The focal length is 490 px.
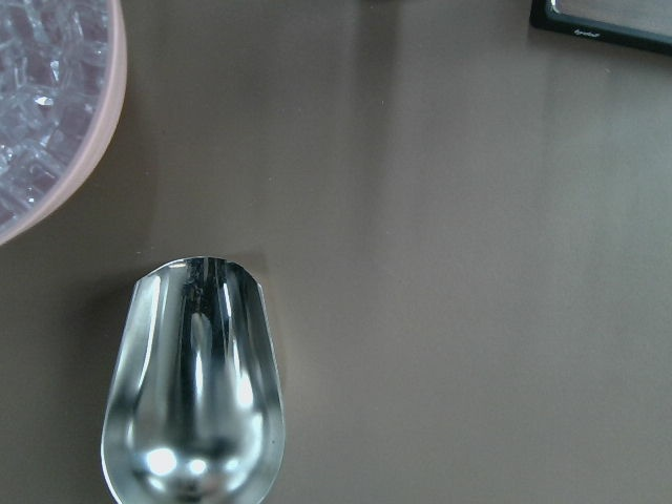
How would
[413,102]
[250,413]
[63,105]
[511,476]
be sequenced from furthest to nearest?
1. [511,476]
2. [413,102]
3. [250,413]
4. [63,105]

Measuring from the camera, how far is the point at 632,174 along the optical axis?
1.025 feet

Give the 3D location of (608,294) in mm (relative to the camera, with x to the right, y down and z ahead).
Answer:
(177, 29, 317)

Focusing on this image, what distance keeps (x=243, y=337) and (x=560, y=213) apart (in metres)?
0.21

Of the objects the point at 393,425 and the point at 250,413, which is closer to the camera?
the point at 250,413

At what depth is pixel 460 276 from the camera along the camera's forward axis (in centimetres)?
30.6

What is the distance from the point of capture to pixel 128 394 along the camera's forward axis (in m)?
0.26

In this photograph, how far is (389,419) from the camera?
30.8 centimetres

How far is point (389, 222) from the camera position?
0.979 feet

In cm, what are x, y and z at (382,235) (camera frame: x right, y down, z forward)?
(2.8, -0.9, 29.9)

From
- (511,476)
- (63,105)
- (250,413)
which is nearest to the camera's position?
(63,105)

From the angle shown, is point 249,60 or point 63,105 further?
point 249,60

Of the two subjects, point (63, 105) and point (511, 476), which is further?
point (511, 476)

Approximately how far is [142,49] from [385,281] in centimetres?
19.6

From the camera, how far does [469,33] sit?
0.965 ft

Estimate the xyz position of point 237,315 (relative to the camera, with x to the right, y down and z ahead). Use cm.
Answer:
(-5.7, 3.7, 27.6)

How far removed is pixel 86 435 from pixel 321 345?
0.15 metres

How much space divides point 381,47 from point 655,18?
0.569 feet

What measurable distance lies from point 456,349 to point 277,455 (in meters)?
0.13

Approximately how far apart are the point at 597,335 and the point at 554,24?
0.649 feet

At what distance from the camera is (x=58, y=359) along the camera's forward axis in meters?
0.28

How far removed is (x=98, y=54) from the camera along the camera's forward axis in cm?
21.2

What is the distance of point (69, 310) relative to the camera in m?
0.28
